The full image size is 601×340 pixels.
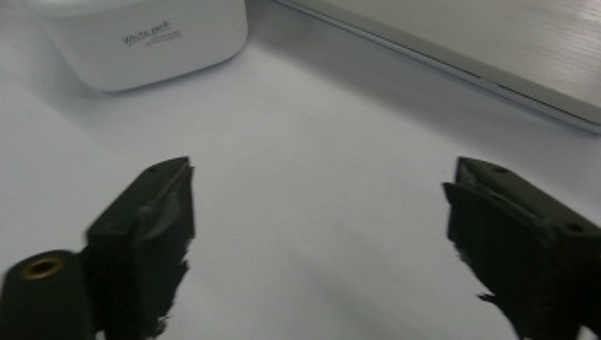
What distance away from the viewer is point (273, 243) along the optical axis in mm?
168

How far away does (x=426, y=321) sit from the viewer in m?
0.148

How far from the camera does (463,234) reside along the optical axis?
9.3 cm

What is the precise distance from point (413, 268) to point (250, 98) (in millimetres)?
124

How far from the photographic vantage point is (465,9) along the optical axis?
0.774 ft

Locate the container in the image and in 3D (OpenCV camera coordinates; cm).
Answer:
(133, 15), at (-8.2, -7.7, 18.5)

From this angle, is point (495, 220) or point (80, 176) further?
point (80, 176)

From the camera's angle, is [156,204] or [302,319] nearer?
[156,204]

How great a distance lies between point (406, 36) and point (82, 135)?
19.1 cm

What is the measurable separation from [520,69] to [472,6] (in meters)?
0.061

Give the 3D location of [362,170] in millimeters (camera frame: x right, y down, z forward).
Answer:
(30, 0, 188)

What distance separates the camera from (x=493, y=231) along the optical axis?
8.2cm

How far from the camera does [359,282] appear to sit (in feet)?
0.517

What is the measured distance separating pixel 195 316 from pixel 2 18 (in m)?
0.272

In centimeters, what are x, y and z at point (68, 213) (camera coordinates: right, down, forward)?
(-11.0, 2.0, 17.8)

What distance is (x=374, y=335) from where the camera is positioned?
0.146 m

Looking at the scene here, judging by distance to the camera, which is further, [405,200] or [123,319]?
[405,200]

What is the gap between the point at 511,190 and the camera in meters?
0.079
